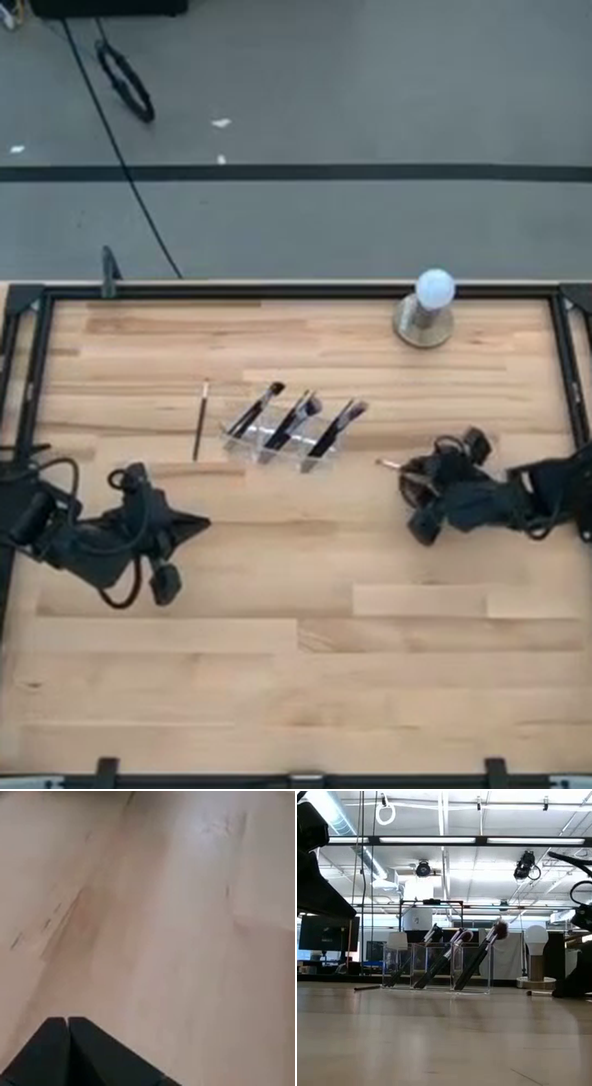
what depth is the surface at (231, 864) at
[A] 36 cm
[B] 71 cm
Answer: [A] 36 cm
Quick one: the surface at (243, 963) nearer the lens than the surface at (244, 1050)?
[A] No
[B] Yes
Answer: [A] No
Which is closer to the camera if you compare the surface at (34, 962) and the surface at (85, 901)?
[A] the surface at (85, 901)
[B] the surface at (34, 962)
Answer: [B] the surface at (34, 962)
